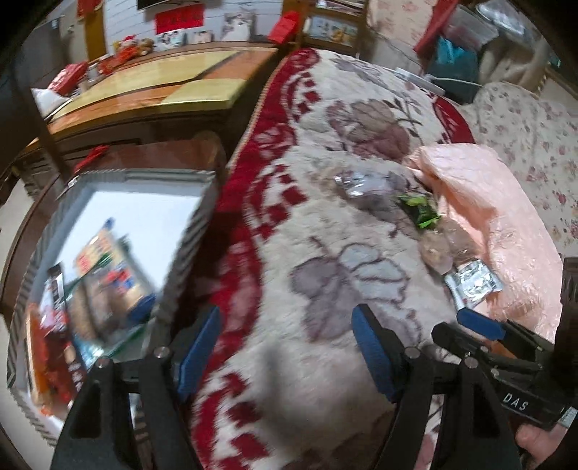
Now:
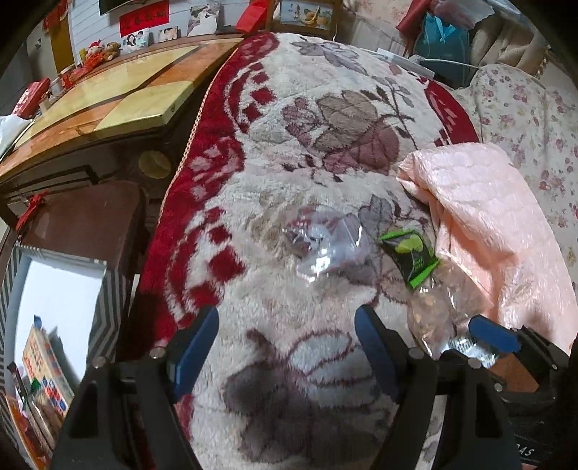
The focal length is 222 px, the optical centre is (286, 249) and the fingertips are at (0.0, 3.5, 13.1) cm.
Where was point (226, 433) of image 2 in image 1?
[293, 309]
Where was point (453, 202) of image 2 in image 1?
[449, 176]
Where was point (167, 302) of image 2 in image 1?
[246, 216]
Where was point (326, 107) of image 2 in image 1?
[357, 110]
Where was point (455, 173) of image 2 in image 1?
[451, 161]
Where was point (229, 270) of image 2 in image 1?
[295, 199]
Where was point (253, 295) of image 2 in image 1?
[313, 214]
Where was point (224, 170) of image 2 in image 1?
[283, 143]
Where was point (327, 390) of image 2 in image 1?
[367, 283]
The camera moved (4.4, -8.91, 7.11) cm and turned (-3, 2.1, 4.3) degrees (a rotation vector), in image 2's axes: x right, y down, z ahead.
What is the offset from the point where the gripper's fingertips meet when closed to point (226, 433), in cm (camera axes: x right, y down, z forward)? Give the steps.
Match in image 1: (293, 309)
Lens distortion: too large to triangulate
Depth by eye: about 11.1 cm
Right of the camera: about -4.1 cm
Down from the camera: about 12.8 cm
From the fingertips = (right, down, depth) - fingertips = (-4.1, 12.8, 11.1) - (0.0, 3.5, 13.1) = (-4.1, 9.3, -2.0) cm
Between the fingers? no
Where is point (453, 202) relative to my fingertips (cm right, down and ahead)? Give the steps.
Match in image 1: (449, 176)
Lens distortion: too large to triangulate
Depth by eye: about 18.5 cm
Right of the camera: about 18.0 cm
Down from the camera: about -5.1 cm
From the fingertips = (right, down, depth) - fingertips = (18.0, -5.1, 18.5) - (0.0, 3.5, 13.1) = (18.0, -8.6, 5.4) cm
Between the fingers? no
